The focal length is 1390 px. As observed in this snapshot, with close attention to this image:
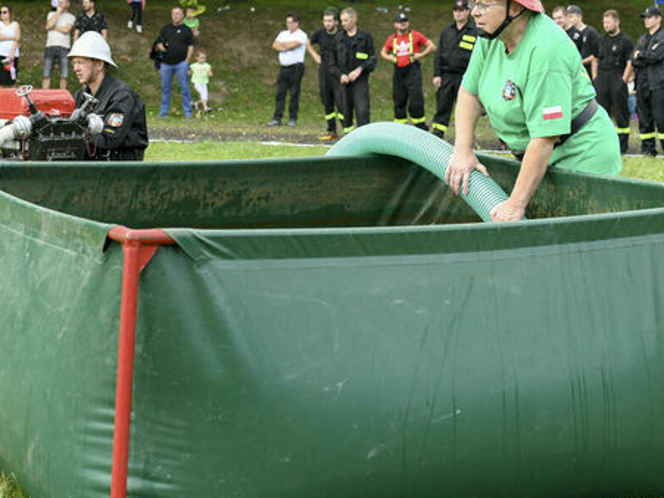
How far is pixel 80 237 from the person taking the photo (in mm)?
4140

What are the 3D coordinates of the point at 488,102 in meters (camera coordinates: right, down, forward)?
(0.63, -0.59, 5.59)

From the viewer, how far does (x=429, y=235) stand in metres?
4.15

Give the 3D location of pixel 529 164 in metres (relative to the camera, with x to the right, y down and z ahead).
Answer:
(0.75, -0.32, 5.22)

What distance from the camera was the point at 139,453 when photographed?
4.04m

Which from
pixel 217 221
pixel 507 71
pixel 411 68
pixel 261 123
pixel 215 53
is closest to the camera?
pixel 507 71

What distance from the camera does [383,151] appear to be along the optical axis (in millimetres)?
6270

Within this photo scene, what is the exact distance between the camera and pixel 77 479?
4211mm

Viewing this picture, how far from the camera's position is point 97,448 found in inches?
161

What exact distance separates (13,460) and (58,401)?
1.57 feet

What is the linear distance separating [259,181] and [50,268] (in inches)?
87.9

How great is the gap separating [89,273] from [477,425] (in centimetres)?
124

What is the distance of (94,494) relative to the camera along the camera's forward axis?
415 centimetres

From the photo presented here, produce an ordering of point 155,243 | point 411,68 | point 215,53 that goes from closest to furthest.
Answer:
point 155,243
point 411,68
point 215,53

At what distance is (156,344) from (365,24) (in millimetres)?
27780

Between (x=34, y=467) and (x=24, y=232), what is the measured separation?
0.74m

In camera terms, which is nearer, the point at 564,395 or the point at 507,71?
the point at 564,395

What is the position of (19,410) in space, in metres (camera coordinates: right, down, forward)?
(-0.98, 0.51, 4.54)

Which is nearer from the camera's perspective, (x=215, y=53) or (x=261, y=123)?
(x=261, y=123)

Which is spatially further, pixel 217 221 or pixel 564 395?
pixel 217 221

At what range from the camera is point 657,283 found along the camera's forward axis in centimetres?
444

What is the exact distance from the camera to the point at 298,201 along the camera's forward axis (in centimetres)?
657

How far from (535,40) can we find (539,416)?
164cm
